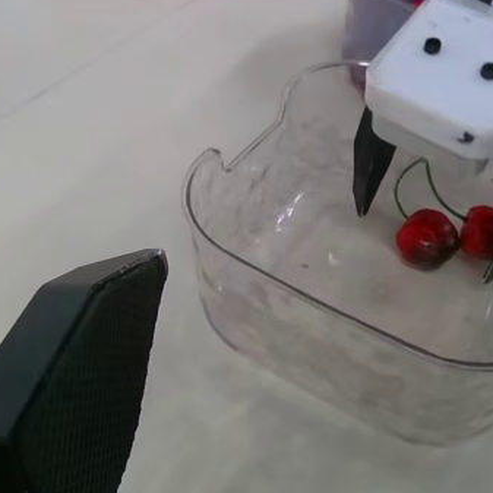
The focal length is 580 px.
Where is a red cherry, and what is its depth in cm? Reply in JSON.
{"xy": [427, 239], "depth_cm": 27.9}
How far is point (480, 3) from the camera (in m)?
0.202
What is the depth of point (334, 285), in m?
0.278
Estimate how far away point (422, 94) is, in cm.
16.6
